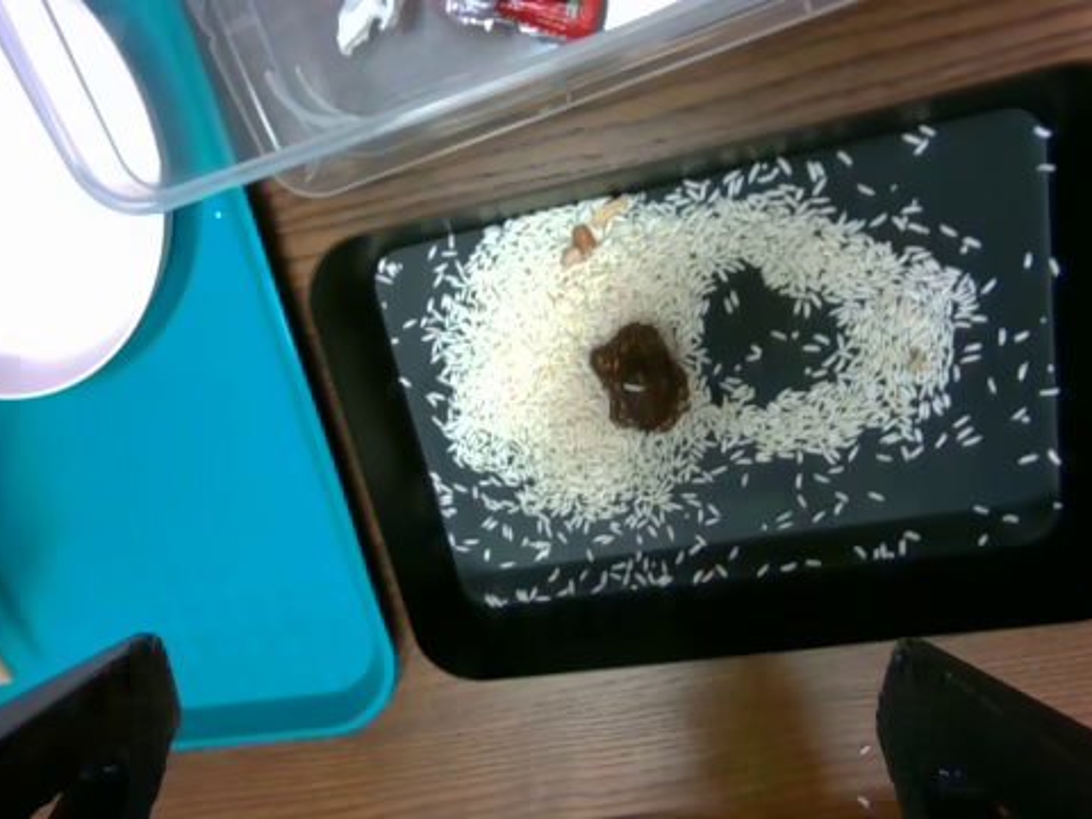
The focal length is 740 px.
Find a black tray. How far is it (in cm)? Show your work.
Location: (1072, 567)
Edges: (719, 150), (837, 641)
Size in pixels = √((837 − 719)² + (641 − 150)²) = 505 px
True size ≈ 19.9 cm
Distance = focal length × true size / size in pixels = 740 × 19.9 / 505 = 29.2 cm
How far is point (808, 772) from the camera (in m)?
0.339
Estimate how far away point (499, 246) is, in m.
0.284
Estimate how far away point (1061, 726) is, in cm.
6.9
